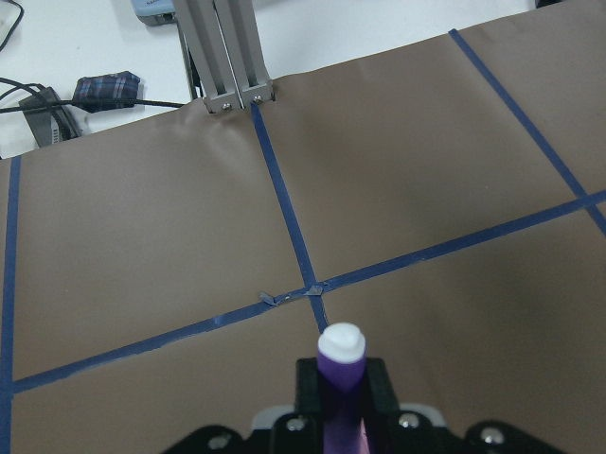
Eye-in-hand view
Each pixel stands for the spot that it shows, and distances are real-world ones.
the point at 512,379 → the point at 55,96 length ... 60.0 cm.
closest between the point at 14,221 and the point at 160,417 ... The point at 160,417.
the point at 347,357 → the point at 244,358 length ... 21.4 cm.
camera-to-point at 512,379 distance ... 30.8 cm.
the point at 347,357 observed depth ... 13.5 cm.
camera range to the point at 84,411 ... 32.3 cm.
